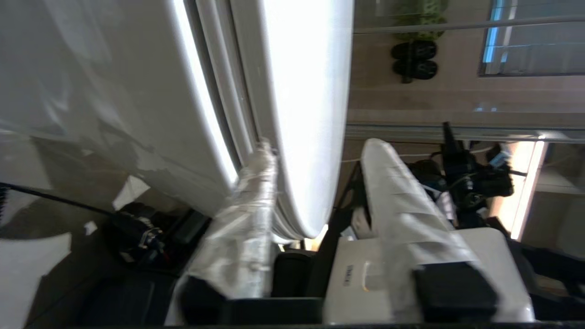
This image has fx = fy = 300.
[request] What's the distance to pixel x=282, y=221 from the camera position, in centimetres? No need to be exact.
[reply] 26 cm
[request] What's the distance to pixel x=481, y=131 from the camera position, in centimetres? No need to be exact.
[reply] 138 cm
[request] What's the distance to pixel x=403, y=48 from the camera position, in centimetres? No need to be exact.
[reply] 195 cm
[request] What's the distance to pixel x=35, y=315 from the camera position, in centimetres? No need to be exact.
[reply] 45 cm
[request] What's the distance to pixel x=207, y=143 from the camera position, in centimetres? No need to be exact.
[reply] 17 cm
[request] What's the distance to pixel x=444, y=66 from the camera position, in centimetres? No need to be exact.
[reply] 193 cm
